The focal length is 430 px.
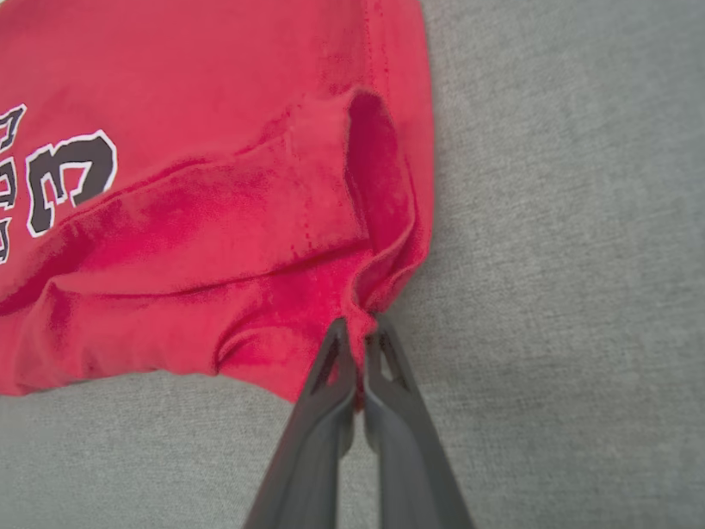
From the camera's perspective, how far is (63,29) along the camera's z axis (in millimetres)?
204

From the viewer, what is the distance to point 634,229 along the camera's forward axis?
0.090 m

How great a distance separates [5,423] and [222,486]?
0.476 ft

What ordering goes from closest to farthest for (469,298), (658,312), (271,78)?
(658,312) < (469,298) < (271,78)

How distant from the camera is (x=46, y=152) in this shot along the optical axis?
19.5 centimetres

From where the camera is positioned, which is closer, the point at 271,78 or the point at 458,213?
the point at 458,213

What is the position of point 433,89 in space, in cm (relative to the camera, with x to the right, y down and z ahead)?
(2.2, -4.7, 11.7)

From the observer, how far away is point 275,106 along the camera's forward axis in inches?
5.30

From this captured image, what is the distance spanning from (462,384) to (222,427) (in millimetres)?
80

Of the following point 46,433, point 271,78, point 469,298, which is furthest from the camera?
point 46,433

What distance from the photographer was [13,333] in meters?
0.188

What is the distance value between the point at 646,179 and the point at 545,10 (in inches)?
2.00

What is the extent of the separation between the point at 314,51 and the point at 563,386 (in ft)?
0.375

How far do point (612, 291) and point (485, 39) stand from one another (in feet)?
0.236

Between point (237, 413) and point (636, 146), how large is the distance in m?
0.130

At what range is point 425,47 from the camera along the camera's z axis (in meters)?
0.117

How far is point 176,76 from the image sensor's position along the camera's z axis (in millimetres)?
159

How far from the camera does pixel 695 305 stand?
0.272ft

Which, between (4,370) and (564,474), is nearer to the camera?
(564,474)

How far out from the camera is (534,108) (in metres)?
0.105

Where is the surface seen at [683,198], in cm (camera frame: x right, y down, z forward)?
(6.9, -1.4, 8.7)

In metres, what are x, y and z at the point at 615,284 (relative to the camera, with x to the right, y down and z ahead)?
(0.056, 0.004, 0.090)

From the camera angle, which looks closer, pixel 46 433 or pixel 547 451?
pixel 547 451
